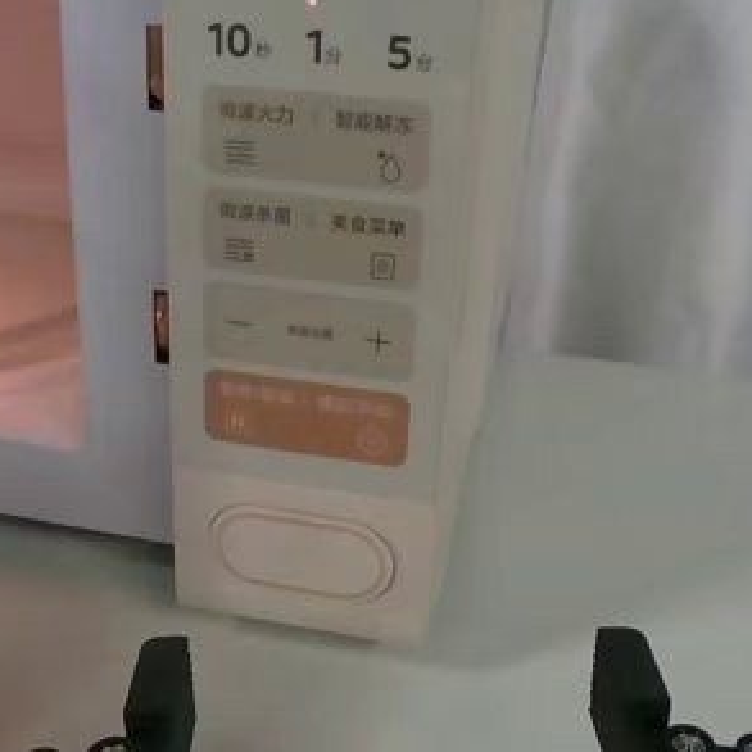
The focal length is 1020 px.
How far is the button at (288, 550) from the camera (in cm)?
30.9
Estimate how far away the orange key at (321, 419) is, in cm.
29.4
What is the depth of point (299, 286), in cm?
27.0
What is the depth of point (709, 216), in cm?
58.9
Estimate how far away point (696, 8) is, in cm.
55.1
